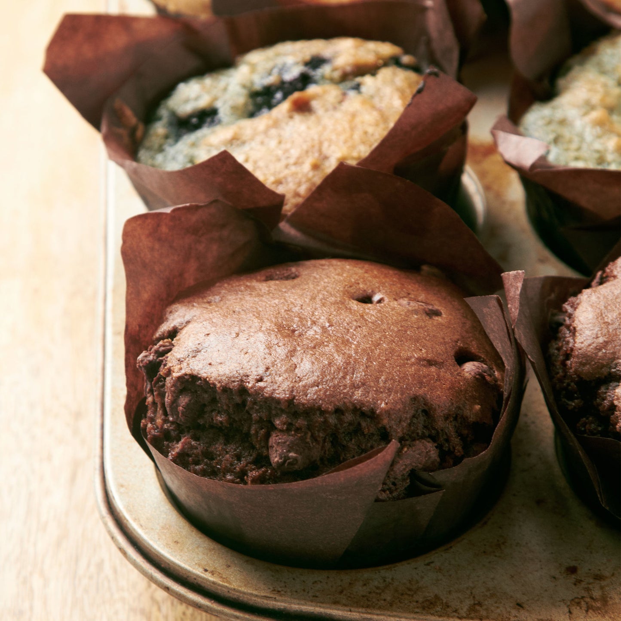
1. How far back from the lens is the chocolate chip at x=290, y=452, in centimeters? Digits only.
21.1
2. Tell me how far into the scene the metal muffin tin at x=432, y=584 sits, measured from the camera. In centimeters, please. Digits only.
22.3
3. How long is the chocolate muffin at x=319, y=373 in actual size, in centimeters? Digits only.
6.9
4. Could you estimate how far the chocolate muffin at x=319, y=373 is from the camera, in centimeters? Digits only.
21.4
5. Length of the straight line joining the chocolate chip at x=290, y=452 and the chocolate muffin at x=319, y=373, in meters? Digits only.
0.016
